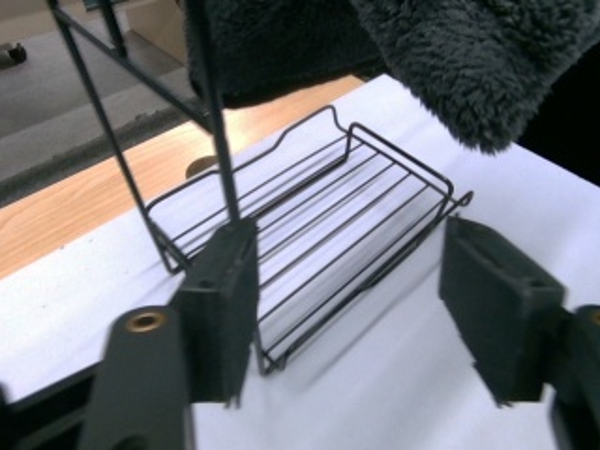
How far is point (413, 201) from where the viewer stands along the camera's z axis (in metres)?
0.363

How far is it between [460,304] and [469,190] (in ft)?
1.036

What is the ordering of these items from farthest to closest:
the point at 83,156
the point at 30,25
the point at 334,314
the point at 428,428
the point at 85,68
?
1. the point at 83,156
2. the point at 30,25
3. the point at 334,314
4. the point at 428,428
5. the point at 85,68

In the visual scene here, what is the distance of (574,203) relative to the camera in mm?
368

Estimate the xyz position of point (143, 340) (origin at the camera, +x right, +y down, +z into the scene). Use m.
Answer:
(-0.024, 0.018, 0.063)

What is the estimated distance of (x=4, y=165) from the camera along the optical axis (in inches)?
49.90

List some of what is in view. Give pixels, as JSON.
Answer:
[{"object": "towel", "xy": [492, 64]}]

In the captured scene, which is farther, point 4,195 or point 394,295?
point 4,195

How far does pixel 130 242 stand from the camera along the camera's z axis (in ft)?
1.061

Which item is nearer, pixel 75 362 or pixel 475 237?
pixel 475 237

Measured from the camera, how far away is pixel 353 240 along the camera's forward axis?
1.093 ft

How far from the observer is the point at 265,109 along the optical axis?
0.466 m

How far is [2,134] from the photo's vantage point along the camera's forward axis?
1.356 meters

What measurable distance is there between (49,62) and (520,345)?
2.015m

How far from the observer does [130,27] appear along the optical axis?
1.844 m

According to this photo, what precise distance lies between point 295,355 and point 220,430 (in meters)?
0.063

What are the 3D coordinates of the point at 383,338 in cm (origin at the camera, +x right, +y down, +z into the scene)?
(5.7, 7.8, 27.8)

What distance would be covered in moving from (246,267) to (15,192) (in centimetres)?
139.5
